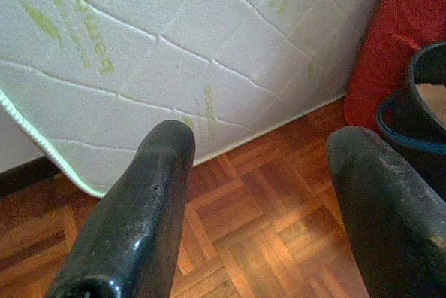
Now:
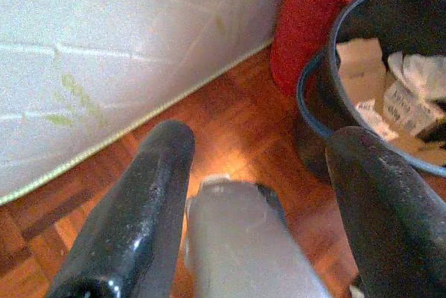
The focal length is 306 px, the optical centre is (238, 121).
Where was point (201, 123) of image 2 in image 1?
[284, 154]
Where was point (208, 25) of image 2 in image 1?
[302, 68]
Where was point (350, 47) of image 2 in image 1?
[422, 88]
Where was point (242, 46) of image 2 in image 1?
[322, 94]
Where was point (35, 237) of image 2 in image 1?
hidden
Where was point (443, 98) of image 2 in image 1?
out of view
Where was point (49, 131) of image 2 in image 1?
hidden
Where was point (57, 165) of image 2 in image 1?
hidden
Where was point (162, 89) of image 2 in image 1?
[257, 119]
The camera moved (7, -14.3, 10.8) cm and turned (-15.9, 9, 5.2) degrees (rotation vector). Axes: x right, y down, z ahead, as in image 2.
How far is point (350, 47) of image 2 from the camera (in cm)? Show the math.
Same point in image 1: (422, 88)
Lens distortion: small
With the camera's turn undone = (422, 88) rotated by (15.9, -9, -5.2) degrees = (365, -12)
Parallax in y = -12 - 47 = -59 px
Pixels from centre = -12 - 121 = -133 px
Depth = (focal length · move down - pixels from centre · move ahead) / parallax = (306 · (-14.3) - (-133) · 10.8) / (-59) = (-4375.8 - (-1436.4)) / (-59) = -2939.4 / (-59) = 49.8 cm
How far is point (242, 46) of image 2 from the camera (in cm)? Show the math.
Same point in image 1: (322, 94)
Lens distortion: small
With the camera's turn undone = (322, 94) rotated by (15.9, -9, -5.2) degrees = (269, 0)
Parallax in y = 0 - 46 = -46 px
Pixels from centre = 0 - 121 = -121 px
Depth = (focal length · move down - pixels from centre · move ahead) / parallax = (306 · (-14.3) - (-121) · 10.8) / (-46) = (-4375.8 - (-1306.8)) / (-46) = -3069 / (-46) = 66.7 cm
